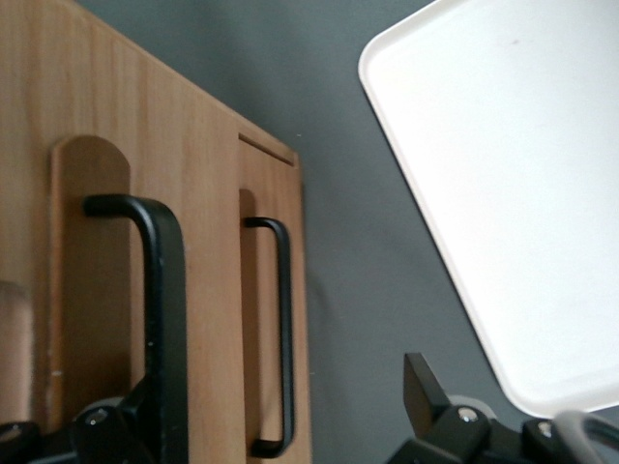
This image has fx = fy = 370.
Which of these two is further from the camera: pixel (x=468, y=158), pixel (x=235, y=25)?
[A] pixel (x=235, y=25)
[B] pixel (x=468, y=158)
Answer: A
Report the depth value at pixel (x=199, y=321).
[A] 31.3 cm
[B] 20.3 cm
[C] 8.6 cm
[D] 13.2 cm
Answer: B
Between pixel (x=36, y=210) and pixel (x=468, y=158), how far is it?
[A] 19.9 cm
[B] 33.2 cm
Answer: B
